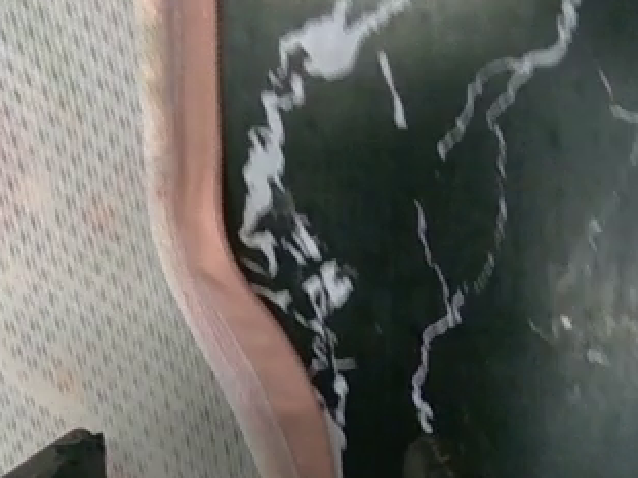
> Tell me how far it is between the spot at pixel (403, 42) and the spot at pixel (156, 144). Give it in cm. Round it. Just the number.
4
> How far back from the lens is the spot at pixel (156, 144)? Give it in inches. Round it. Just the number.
6
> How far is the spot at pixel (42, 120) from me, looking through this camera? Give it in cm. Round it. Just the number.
15
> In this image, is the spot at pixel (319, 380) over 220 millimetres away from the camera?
no
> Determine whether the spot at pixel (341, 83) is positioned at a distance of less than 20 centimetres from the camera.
yes
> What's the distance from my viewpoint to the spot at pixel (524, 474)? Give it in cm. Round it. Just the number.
16
